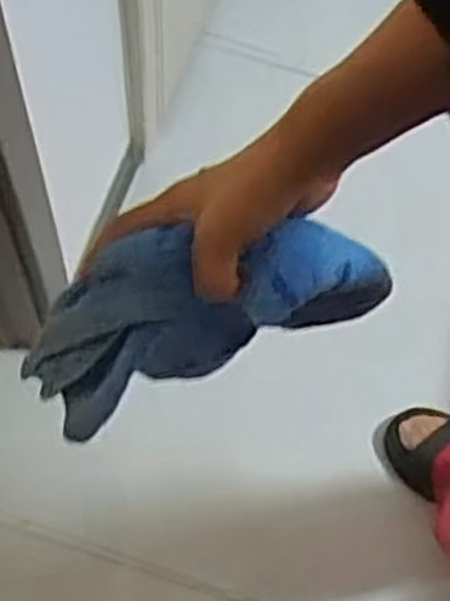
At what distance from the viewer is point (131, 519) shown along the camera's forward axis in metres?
1.095

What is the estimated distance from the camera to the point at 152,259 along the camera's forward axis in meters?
0.473

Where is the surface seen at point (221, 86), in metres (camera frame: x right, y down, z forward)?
(-0.005, -0.276, 1.234)

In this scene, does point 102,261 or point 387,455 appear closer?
point 102,261

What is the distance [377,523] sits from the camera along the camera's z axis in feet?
3.536

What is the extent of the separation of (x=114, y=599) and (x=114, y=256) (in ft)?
2.263

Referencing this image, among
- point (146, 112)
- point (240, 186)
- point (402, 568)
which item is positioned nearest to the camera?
point (240, 186)

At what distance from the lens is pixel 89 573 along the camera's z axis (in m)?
1.080

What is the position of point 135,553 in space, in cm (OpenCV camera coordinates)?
(-9.7, 27.1, 108.0)

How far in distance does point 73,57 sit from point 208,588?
632mm

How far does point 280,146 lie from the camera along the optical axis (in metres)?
0.442

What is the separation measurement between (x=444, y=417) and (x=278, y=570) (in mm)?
244

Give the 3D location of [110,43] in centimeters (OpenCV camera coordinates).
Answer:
(-13.9, -31.4, 116.4)

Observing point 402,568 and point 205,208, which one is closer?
point 205,208

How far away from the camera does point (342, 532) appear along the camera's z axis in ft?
3.549

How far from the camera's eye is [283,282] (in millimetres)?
452

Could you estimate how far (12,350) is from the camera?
1.144 metres

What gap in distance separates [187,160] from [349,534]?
51.4cm

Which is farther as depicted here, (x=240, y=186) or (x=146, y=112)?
(x=146, y=112)

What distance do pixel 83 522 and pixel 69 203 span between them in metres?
0.478

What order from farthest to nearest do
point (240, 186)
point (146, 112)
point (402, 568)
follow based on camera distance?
point (146, 112), point (402, 568), point (240, 186)

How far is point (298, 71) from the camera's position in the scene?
125.3 cm
